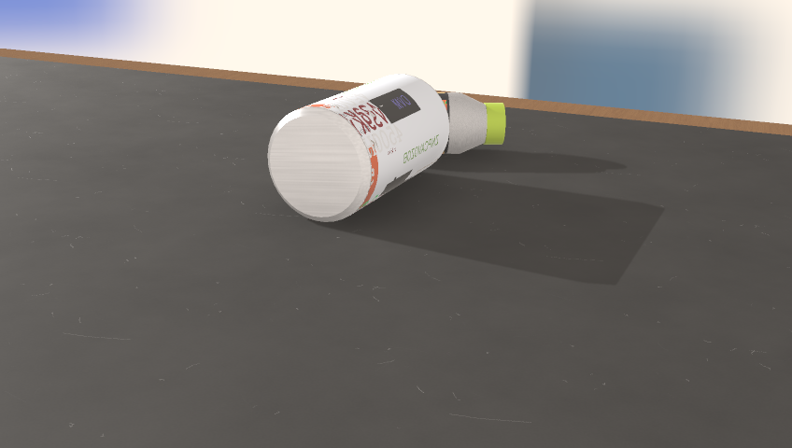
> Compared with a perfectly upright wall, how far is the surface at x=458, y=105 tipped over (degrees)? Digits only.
50
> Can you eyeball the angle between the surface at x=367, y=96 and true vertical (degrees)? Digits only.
76
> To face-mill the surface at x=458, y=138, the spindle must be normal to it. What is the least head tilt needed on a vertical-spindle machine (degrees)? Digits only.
74
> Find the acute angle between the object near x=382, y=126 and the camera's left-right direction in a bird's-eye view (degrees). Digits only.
65
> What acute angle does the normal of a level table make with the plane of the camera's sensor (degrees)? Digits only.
20
